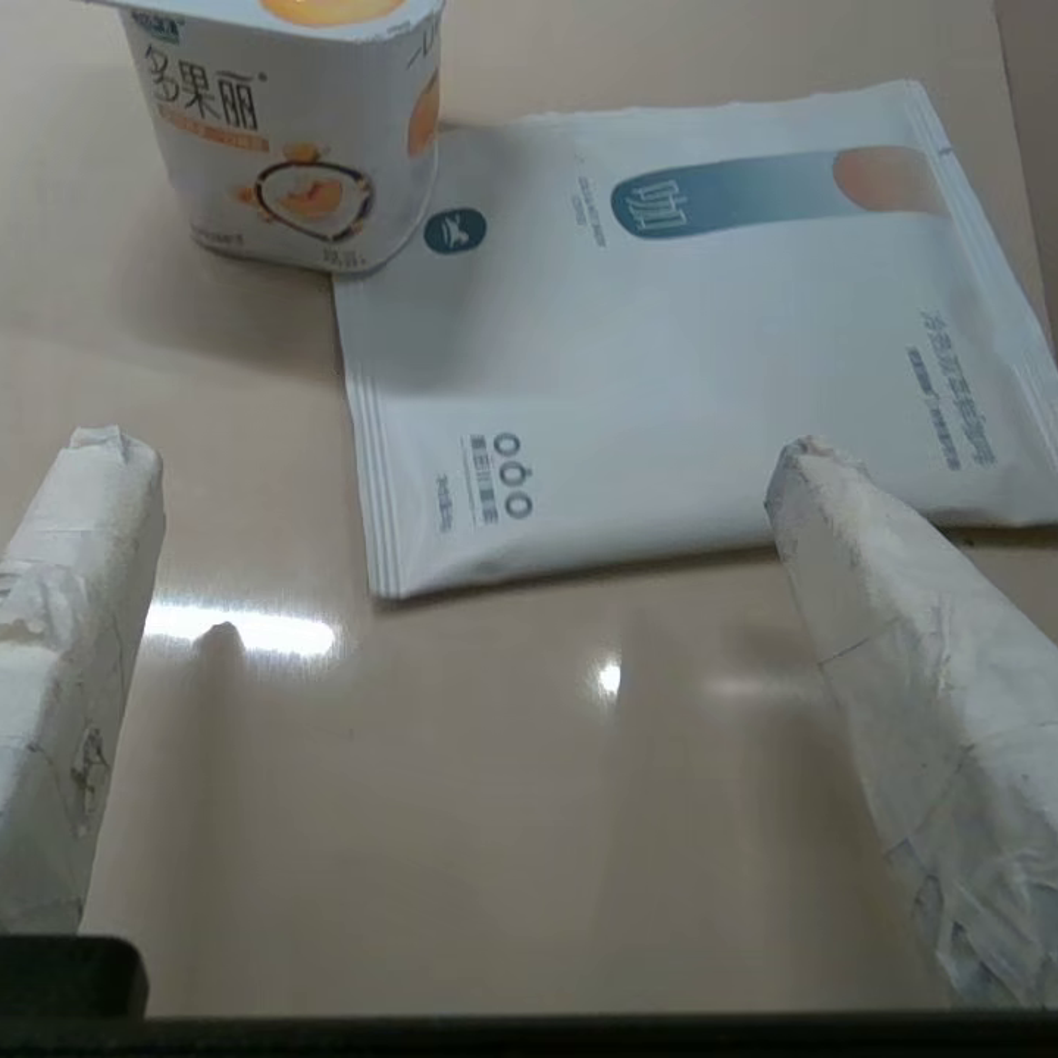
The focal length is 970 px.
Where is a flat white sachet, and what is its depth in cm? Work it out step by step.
Location: (694, 324)
Endpoints: (342, 371), (1025, 297)
Size in pixels = sqrt((1025 - 342)**2 + (371 - 297)**2) = 687 px
Actual size ~ 12.3 cm
Depth = focal length * actual size / size in pixels = 970 * 12.3 / 687 = 17.4 cm
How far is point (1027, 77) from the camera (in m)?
0.192
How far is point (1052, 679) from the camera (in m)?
0.084
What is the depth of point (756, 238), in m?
0.179
